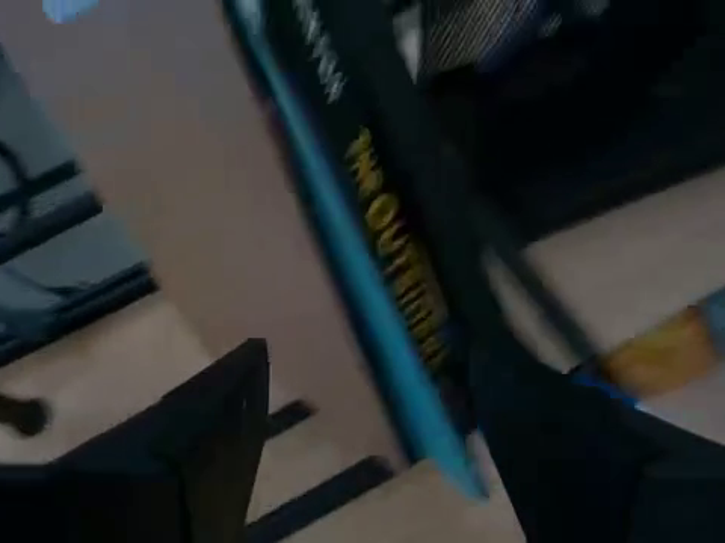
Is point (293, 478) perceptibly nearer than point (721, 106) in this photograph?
No

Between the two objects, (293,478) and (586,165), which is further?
(293,478)

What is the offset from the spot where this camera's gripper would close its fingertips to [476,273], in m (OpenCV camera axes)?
(0.036, -0.019, 0.054)

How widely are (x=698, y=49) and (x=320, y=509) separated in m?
0.33

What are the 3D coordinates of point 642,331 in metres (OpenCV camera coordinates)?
(0.111, 0.024, 0.202)

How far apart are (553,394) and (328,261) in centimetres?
10.3

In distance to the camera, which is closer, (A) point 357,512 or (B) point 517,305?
(B) point 517,305

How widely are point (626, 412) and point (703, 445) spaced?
10 millimetres

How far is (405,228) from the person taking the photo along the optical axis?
0.16 m

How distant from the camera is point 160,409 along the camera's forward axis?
0.07 metres

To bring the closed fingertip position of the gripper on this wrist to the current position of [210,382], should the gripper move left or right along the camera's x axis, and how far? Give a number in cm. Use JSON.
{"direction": "left", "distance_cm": 2.6}

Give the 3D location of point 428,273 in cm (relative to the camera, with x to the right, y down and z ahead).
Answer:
(2.2, 0.1, 16.7)

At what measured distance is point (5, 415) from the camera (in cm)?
32.9

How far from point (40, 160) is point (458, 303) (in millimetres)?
1641

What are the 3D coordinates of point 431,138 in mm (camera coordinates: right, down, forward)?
(20, -40, 149)

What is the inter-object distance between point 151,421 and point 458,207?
0.12 meters

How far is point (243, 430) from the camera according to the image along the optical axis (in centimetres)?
8.1

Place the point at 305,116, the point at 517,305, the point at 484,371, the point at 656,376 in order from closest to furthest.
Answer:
the point at 484,371 < the point at 305,116 < the point at 517,305 < the point at 656,376

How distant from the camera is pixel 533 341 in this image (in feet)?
0.67

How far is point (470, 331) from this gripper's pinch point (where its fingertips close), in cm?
7.0

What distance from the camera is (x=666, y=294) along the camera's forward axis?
8.20 inches

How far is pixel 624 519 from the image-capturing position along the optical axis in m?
0.06

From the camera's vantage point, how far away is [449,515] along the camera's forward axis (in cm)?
30.8

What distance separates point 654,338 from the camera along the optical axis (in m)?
0.30

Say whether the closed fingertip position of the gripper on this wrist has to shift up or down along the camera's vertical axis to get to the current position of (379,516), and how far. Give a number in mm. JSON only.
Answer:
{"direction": "down", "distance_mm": 136}

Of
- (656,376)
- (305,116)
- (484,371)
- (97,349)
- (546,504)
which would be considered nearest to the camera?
(546,504)

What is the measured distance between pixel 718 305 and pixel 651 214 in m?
0.13
